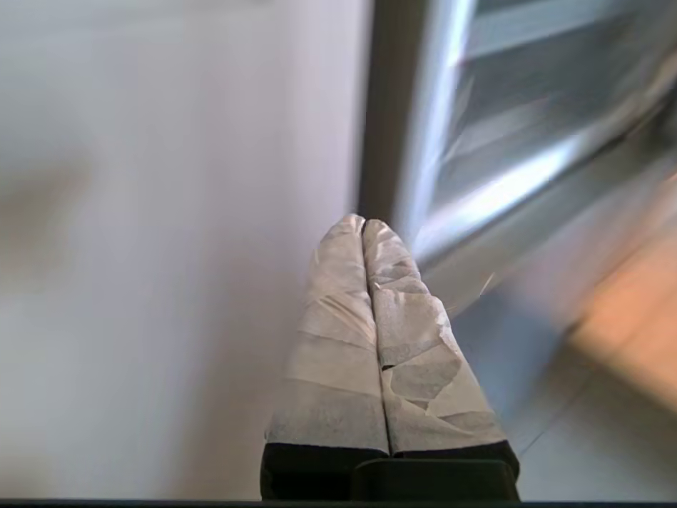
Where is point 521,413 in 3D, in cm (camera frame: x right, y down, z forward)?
(47.5, 41.7, 122.2)

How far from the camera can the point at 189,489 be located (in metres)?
0.42

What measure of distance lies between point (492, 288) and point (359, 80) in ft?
0.89

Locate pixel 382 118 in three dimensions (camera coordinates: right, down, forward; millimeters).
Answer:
(30, -96, 330)

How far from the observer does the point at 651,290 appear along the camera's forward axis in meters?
1.57

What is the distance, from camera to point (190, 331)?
1.015ft

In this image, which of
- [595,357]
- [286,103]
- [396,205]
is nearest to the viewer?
[286,103]

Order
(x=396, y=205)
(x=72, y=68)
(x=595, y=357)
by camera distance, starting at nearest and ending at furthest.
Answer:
(x=72, y=68) < (x=396, y=205) < (x=595, y=357)

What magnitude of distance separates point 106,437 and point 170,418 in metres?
0.05

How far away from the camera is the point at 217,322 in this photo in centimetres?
32.4

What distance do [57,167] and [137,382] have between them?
0.16m

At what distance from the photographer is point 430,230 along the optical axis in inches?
18.39

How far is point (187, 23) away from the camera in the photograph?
0.21 metres

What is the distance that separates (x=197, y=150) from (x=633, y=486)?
128.8 cm

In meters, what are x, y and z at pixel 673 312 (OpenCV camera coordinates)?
(1.059, 0.185, 1.503)

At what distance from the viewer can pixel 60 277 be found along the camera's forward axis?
0.741 ft

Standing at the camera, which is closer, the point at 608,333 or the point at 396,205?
the point at 396,205

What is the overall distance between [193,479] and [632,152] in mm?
722

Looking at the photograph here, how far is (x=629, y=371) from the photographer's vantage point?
4.371 ft

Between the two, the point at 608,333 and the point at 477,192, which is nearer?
the point at 477,192

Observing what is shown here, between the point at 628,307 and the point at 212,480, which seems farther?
the point at 628,307

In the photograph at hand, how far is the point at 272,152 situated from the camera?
0.913 feet

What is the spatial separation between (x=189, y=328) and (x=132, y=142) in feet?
0.45
